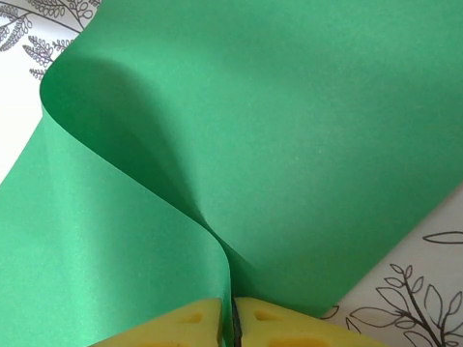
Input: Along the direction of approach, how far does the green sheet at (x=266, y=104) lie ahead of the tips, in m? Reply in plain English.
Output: Projected onto the approach axis, the distance from the fingertips to the green sheet at (x=266, y=104) comes to 0.012 m.
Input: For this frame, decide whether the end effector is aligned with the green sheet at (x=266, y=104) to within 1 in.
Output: No
